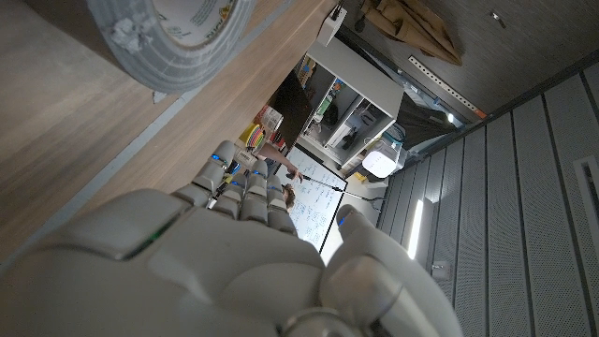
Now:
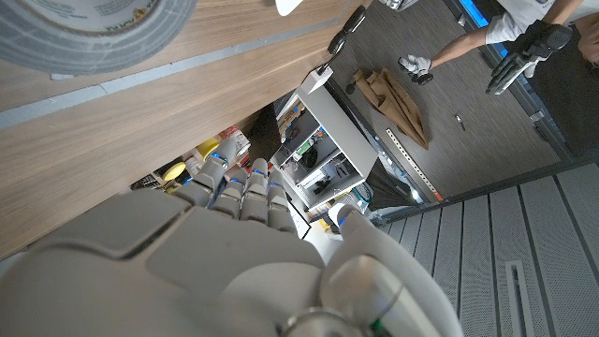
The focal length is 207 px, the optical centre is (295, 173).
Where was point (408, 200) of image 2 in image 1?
[445, 128]
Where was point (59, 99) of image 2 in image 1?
[159, 120]
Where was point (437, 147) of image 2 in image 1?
[472, 59]
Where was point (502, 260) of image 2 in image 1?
[568, 160]
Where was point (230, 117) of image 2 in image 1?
[263, 96]
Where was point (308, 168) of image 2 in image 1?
[332, 126]
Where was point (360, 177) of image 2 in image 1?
[389, 118]
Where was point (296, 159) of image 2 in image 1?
[318, 121]
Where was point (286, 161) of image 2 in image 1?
[309, 125]
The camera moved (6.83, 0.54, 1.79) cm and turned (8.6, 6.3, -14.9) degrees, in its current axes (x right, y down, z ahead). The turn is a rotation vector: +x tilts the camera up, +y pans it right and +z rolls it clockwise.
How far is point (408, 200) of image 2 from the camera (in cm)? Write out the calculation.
Same point in image 1: (445, 128)
Lens distortion: small
Without the rotation = (445, 128) rotated by (-8.6, -6.3, 14.9) degrees = (414, 195)
Disparity in x = 414 - 408 = 6 px, too small to triangulate
Estimated depth ~ 205.3 cm
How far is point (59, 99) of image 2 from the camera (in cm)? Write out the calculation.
Same point in image 1: (159, 120)
Lens distortion: small
Without the rotation = (159, 120) rotated by (-8.6, -6.3, 14.9) degrees = (146, 112)
Disparity in x = 146 - 59 = 87 px
Pixels from centre = 146 - 295 = -149 px
Depth = (focal length * move right - pixels from centre * move ahead) / disparity = (207 * 6.83 - (-149) * 1.79) / 87 = (1413.81 - (-266.71)) / 87 = 1680.52 / 87 = 19.3 cm
